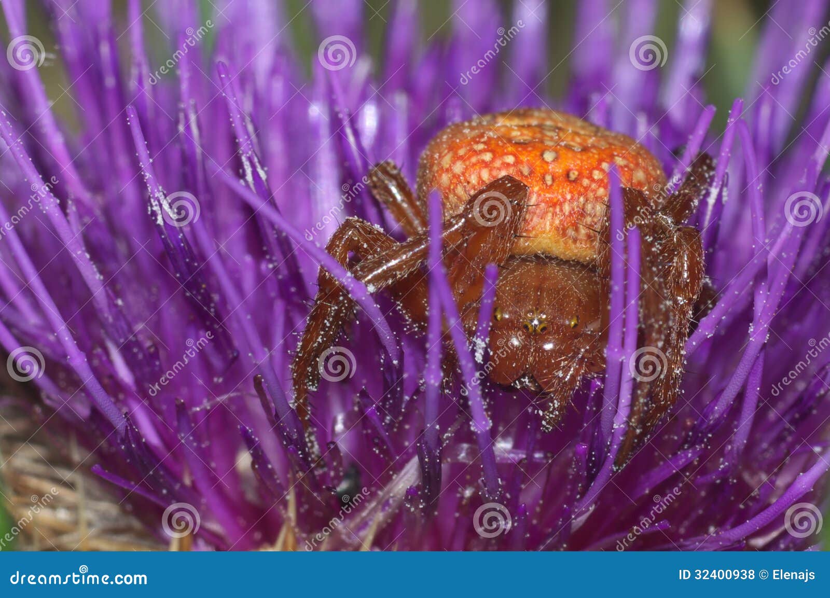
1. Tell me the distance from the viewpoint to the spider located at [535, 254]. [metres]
0.044 m
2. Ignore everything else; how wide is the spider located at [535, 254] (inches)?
0.5 in
